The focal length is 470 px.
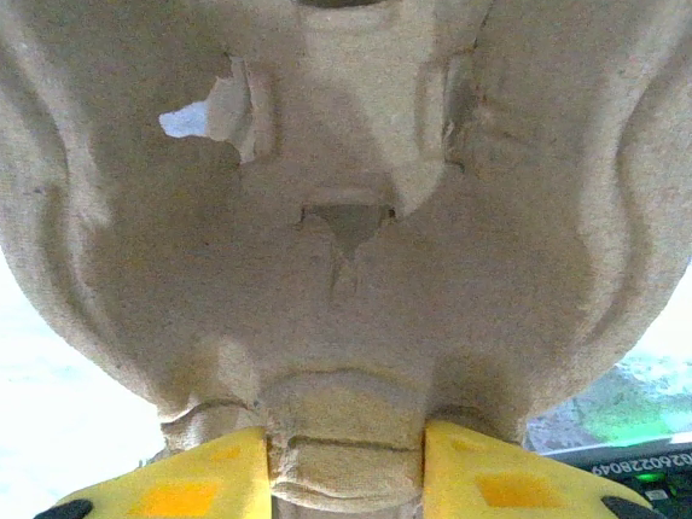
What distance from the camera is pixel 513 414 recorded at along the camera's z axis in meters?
0.089

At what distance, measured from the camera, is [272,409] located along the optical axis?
0.087 meters

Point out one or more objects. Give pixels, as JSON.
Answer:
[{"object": "carrier", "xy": [339, 221]}]

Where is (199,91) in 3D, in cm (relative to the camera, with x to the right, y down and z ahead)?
(-2.9, -3.3, 9.4)

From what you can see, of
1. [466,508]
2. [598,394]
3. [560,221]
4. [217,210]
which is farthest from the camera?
[598,394]

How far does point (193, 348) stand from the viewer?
9.2 centimetres

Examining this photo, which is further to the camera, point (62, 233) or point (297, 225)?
point (297, 225)

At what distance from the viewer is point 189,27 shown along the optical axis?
0.089 metres

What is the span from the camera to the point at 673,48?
2.54 inches

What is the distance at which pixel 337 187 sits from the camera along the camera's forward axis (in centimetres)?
11.2

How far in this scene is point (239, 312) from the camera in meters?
0.096

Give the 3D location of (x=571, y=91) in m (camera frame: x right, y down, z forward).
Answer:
(0.035, -0.026, 0.074)

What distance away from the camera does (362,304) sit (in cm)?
9.6

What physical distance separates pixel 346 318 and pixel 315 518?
0.168ft

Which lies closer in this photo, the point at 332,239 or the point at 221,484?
the point at 221,484

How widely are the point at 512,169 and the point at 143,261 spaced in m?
0.072
